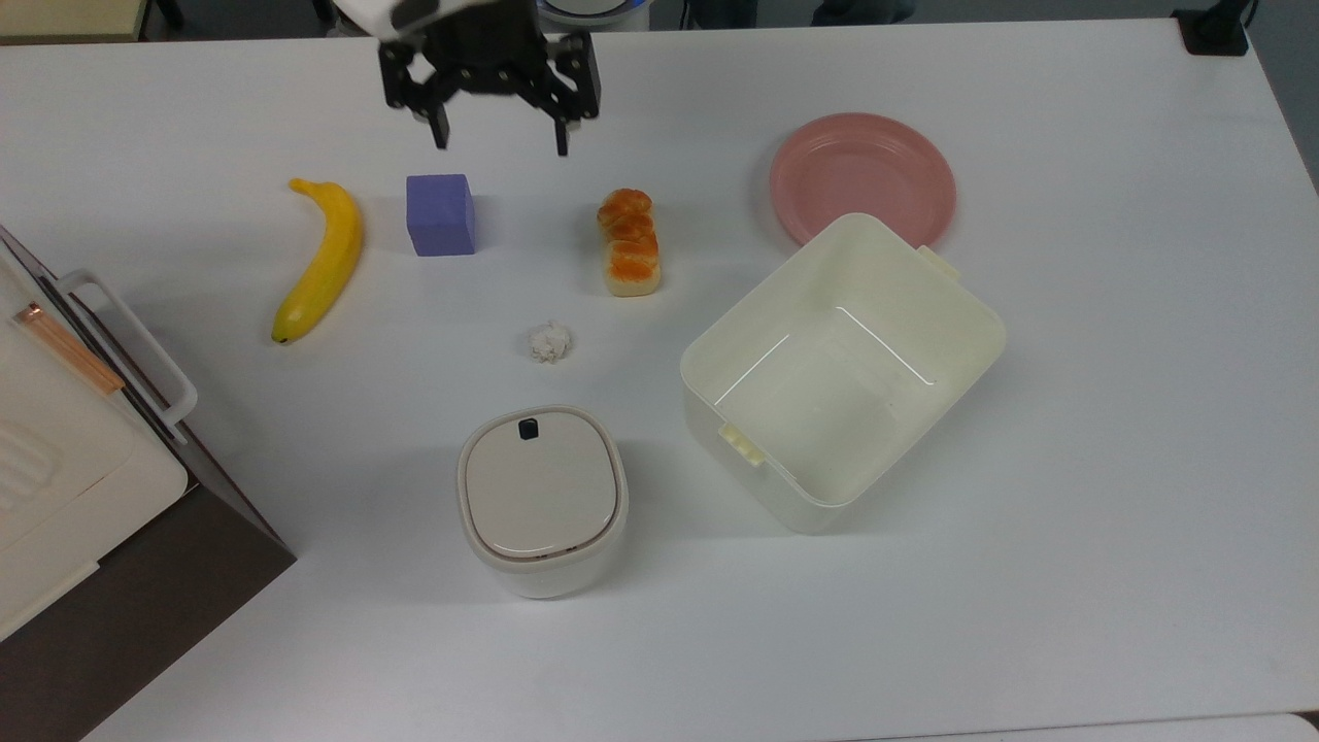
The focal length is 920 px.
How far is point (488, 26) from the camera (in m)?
0.564
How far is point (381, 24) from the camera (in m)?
0.508
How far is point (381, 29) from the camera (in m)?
0.511
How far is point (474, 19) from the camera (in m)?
0.557
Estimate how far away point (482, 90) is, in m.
0.647
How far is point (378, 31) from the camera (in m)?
0.511
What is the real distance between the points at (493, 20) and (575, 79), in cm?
8.4
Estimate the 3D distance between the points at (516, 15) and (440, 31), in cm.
4.9
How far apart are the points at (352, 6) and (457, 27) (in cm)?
7.1
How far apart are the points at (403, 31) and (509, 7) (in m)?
0.072
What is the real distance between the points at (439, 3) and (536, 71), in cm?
11.3
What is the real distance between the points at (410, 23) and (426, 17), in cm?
1.0
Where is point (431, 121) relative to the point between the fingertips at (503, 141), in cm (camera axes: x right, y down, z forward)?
-4.7, -0.7, -3.4
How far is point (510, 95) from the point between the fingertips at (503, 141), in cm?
6.6
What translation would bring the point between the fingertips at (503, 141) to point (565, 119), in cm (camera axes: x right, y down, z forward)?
5.2, -0.6, -4.4
